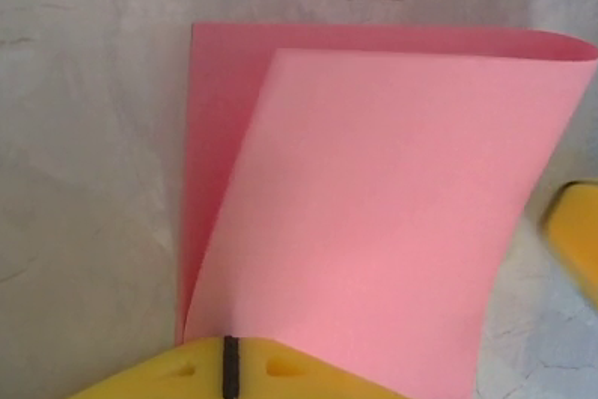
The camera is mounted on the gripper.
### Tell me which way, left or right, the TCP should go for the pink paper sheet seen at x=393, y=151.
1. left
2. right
2. right

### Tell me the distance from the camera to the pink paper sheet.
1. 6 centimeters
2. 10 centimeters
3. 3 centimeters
2. 10 centimeters

